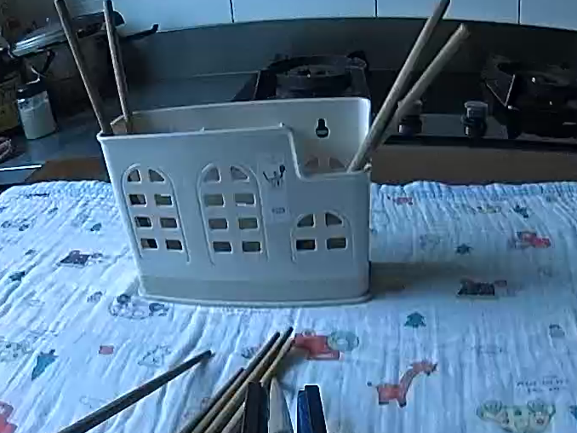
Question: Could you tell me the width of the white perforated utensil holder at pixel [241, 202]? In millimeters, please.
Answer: Something like 185 mm.

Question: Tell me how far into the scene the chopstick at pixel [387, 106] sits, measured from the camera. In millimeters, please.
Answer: About 316 mm.

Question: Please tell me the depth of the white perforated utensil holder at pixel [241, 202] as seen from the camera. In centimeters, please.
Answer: The depth is 36.2 cm.

